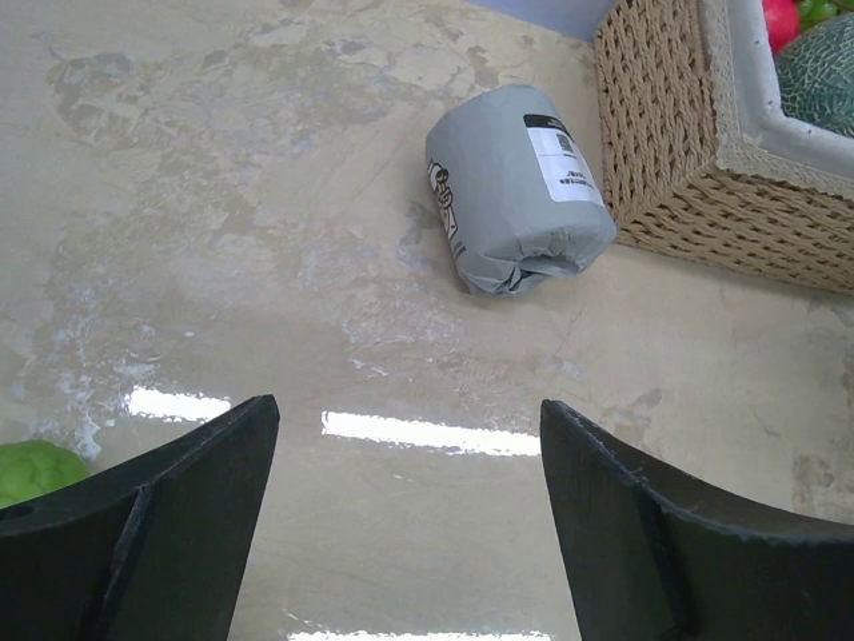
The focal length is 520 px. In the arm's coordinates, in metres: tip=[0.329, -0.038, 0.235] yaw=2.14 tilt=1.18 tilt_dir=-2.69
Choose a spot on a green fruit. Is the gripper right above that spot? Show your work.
Green fruit: pixel (36, 468)
Where the gripper would land: (329, 462)
Gap right in the picture ≈ -0.148 m
Gap up in the picture ≈ -0.010 m
Picture right, in the arm's axes = (cos(yaw), sin(yaw)) = (cos(2.14), sin(2.14)) = (-0.539, 0.842)
Picture up, in the arm's axes = (-sin(yaw), cos(yaw)) = (-0.842, -0.539)
Move = gap right × picture right + gap up × picture up = -0.148 × (-0.539, 0.842) + (-0.010) × (-0.842, -0.539) = (0.088, -0.119) m
Target = tip + move = (0.329, -0.038) + (0.088, -0.119) = (0.417, -0.157) m
Length of the move = √(0.088² + (-0.119)²) = 0.148 m
Lined up (within 0.02 m)? 0.148 ≥ 0.02, so no
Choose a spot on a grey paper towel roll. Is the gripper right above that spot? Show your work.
Grey paper towel roll: pixel (526, 219)
Where the gripper would land: (329, 462)
Gap right in the picture ≈ 0.107 m
Gap up in the picture ≈ 0.147 m
Picture right, in the arm's axes = (cos(yaw), sin(yaw)) = (cos(2.14), sin(2.14)) = (-0.539, 0.842)
Picture up, in the arm's axes = (-sin(yaw), cos(yaw)) = (-0.842, -0.539)
Move = gap right × picture right + gap up × picture up = 0.107 × (-0.539, 0.842) + 0.147 × (-0.842, -0.539) = (-0.181, 0.011) m
Target = tip + move = (0.329, -0.038) + (-0.181, 0.011) = (0.148, -0.027) m
Length of the move = √((-0.181)² + 0.011²) = 0.181 m
Lined up (within 0.02 m)? 0.181 ≥ 0.02, so no
